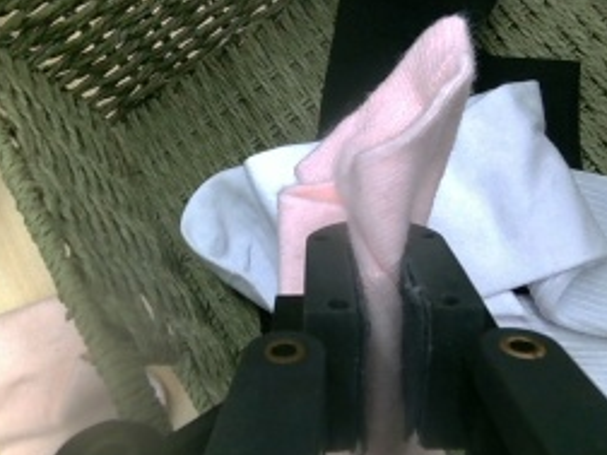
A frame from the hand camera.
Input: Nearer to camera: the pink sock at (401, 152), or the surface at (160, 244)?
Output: the pink sock at (401, 152)
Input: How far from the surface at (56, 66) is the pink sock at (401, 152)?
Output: 0.200 m
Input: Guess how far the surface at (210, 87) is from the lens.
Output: 0.283 m
